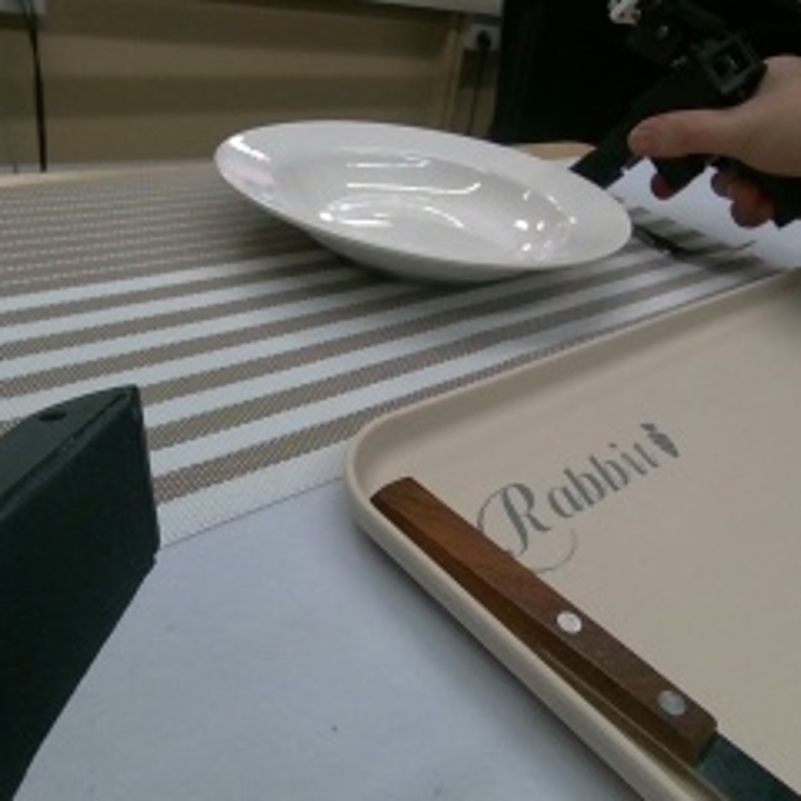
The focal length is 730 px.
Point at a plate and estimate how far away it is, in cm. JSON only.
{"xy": [422, 191], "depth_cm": 43.8}
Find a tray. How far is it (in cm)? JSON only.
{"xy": [795, 435], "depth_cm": 28.4}
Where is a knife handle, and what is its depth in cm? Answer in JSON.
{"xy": [545, 615], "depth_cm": 17.0}
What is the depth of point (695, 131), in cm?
39.7
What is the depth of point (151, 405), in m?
0.233
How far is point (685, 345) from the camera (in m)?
0.333
